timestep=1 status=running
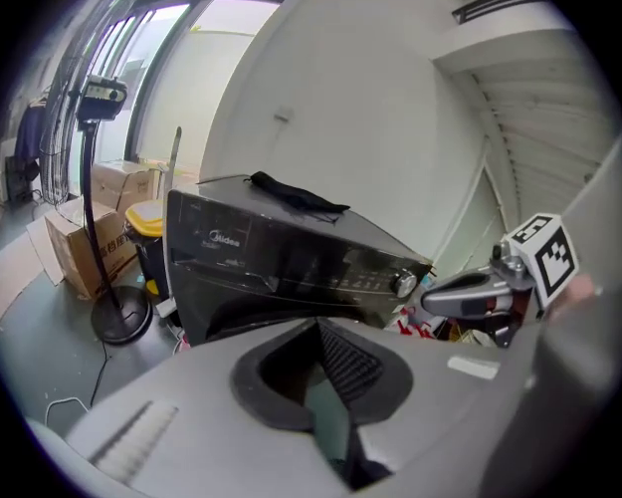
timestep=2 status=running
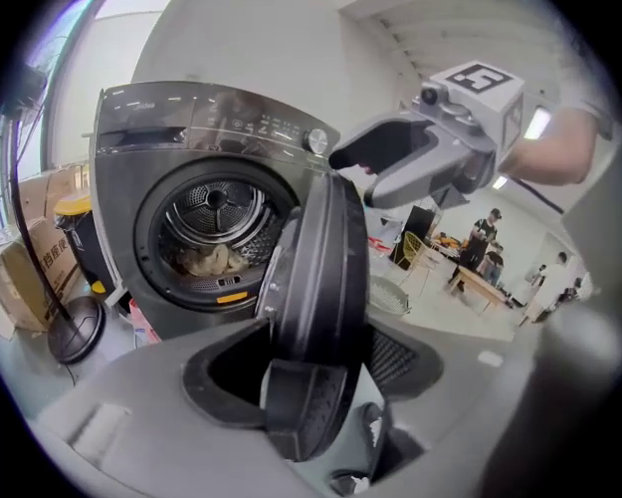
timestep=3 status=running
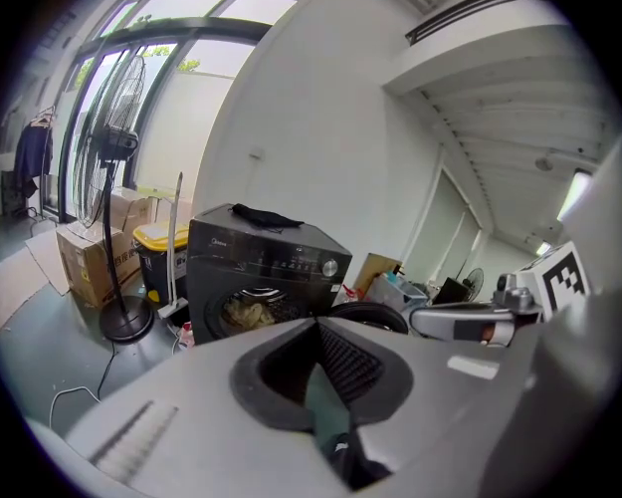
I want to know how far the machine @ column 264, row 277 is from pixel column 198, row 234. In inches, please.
~9.5in
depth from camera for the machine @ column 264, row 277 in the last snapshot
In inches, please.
The camera is 18.7in from the machine @ column 264, row 277 in the last snapshot.
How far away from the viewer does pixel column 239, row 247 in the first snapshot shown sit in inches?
The camera is 8.0in from pixel column 239, row 247 in the first snapshot shown.
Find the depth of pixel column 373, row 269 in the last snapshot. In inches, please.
About 63.8in.
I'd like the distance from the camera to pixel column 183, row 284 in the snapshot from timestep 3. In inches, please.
Somewhere near 33.7in.
